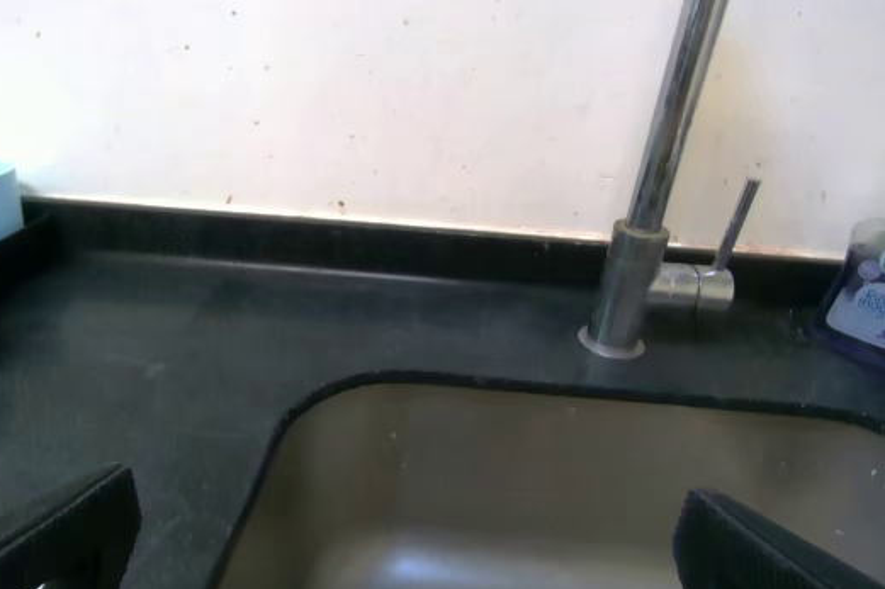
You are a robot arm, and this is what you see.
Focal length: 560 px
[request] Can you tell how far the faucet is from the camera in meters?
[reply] 0.383 meters
